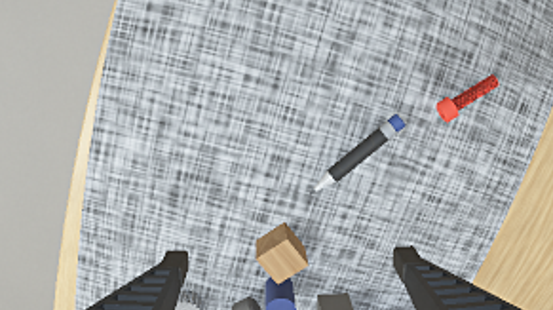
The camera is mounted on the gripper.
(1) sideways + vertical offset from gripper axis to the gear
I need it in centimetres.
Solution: 8.3 centimeters to the left / 14.7 centimeters down
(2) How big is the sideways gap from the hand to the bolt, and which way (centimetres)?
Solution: 15.6 centimeters to the right
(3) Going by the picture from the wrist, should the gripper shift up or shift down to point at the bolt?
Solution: up
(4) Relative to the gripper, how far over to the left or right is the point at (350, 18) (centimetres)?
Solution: 5.6 centimeters to the right
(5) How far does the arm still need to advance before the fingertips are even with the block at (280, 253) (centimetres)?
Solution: approximately 16.4 centimeters
